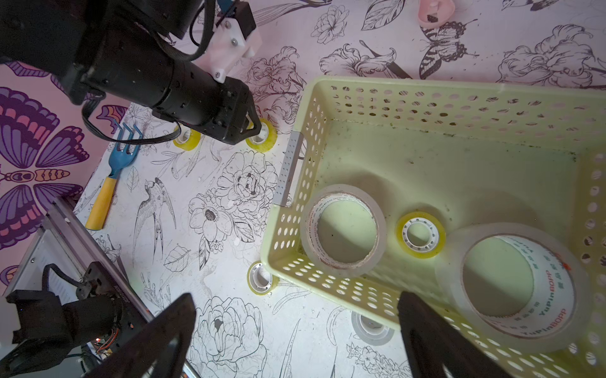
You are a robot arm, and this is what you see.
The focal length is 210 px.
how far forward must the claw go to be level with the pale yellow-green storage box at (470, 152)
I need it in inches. 7.1 inches
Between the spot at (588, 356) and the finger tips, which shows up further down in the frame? the spot at (588, 356)
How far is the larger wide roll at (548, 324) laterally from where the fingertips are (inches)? 8.4 inches right
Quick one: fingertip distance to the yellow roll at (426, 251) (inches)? 7.9 inches
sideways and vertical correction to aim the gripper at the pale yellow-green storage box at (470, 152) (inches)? 8.0 inches right and 0.3 inches up
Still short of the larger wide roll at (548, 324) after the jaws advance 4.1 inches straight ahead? no
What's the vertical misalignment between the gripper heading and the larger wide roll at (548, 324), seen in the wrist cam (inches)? 3.7 inches down
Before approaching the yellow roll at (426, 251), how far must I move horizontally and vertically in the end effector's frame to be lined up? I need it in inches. 5.5 inches right and 3.1 inches down
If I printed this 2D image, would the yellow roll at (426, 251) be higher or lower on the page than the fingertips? higher
